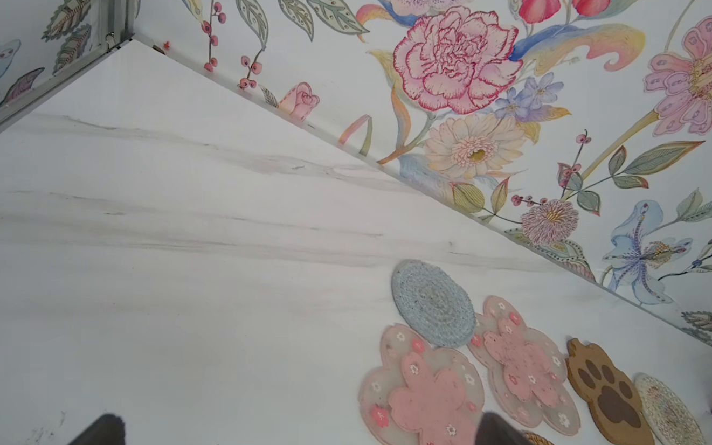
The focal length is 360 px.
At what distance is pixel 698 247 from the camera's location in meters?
0.682

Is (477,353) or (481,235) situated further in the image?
(481,235)

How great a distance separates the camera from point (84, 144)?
32.5 centimetres

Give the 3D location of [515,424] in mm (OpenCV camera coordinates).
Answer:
(158, 192, 395)

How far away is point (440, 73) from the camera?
1.721 ft

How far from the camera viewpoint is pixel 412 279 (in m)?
0.443

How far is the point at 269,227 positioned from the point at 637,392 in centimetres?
52.0

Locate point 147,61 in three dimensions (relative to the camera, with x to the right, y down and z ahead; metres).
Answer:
(-0.274, -0.198, 0.445)

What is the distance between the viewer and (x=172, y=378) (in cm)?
25.1

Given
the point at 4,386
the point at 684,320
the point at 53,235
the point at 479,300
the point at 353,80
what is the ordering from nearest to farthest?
the point at 4,386, the point at 53,235, the point at 479,300, the point at 353,80, the point at 684,320

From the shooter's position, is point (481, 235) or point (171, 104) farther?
point (481, 235)

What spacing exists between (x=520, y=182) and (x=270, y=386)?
1.644ft

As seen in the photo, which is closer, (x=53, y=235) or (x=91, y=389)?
(x=91, y=389)

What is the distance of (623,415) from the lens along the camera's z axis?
1.598 ft

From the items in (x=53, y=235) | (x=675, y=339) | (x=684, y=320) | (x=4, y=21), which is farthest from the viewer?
(x=684, y=320)

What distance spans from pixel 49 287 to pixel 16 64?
280 millimetres

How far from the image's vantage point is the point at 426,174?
61.8 cm

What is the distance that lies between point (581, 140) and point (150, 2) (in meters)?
0.639

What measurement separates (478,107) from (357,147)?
181 mm

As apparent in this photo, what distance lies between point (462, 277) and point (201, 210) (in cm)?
33.9

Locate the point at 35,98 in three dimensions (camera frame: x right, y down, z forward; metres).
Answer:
(-0.380, -0.138, 0.380)

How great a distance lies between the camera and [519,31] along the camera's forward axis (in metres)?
0.493

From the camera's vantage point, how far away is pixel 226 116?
458mm
